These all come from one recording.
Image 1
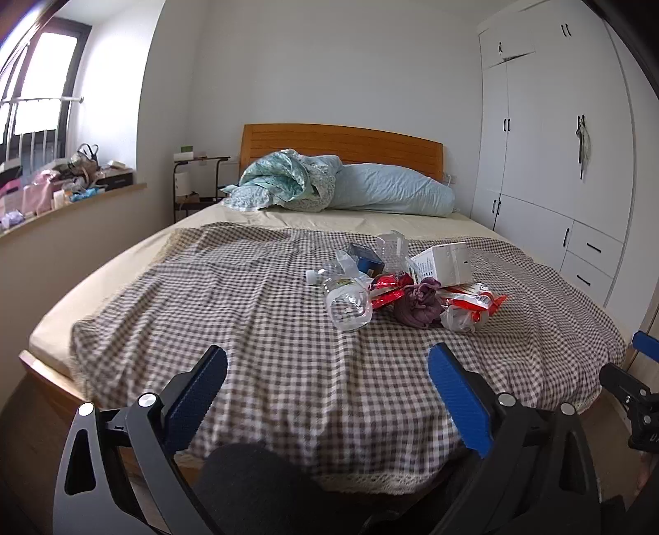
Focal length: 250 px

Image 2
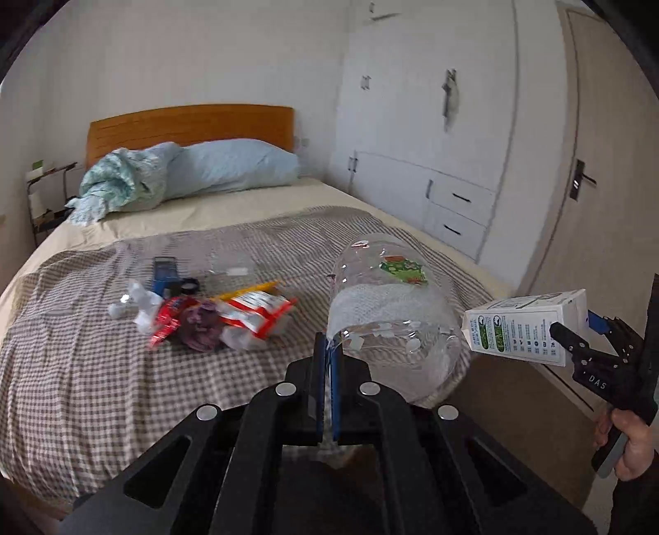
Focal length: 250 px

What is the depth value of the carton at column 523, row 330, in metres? 0.19
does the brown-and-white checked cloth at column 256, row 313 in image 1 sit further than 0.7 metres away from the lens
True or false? false
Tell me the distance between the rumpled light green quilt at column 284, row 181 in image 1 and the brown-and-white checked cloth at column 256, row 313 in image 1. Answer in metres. 0.99
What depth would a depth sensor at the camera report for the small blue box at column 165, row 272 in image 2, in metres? 0.46
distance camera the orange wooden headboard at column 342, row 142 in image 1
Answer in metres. 1.86
